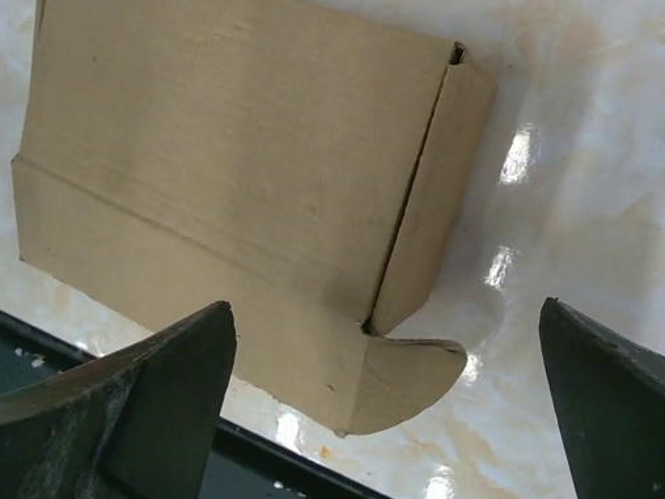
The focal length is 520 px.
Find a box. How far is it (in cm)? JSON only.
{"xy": [251, 148], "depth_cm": 17.4}
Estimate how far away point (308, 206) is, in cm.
16.8
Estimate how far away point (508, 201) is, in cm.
19.8
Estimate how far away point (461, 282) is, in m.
0.21
